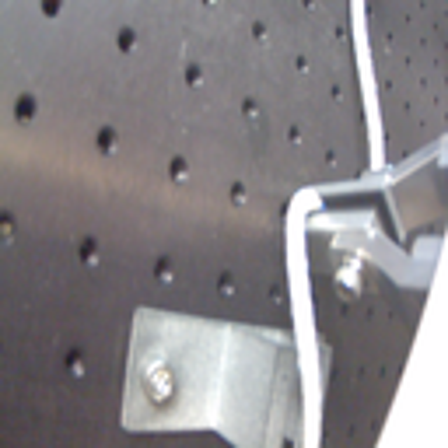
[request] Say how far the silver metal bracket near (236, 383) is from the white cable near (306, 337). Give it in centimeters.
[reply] 2.5 cm.
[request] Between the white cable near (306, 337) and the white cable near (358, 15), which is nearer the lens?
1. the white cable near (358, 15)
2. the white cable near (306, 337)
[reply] 2
